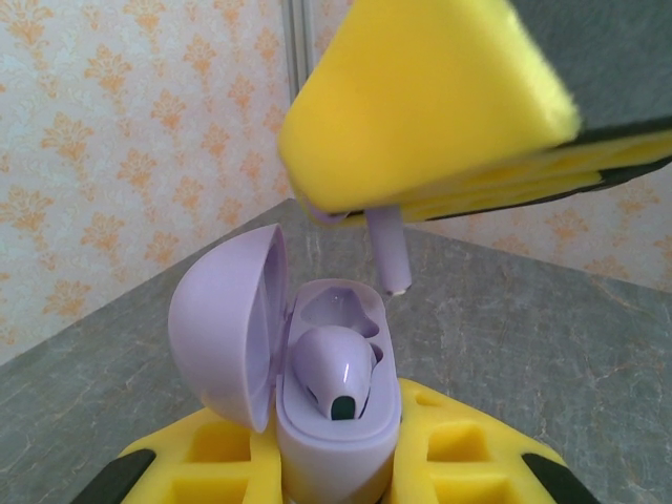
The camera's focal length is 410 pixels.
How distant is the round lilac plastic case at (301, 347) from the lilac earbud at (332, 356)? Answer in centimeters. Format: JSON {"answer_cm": 0.7}
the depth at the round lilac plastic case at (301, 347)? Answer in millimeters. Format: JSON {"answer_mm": 68}
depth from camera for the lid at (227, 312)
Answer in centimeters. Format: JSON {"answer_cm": 5.9}
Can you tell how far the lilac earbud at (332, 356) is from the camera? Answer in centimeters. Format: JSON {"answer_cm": 6.3}
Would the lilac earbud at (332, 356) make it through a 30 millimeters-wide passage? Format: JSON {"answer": true}
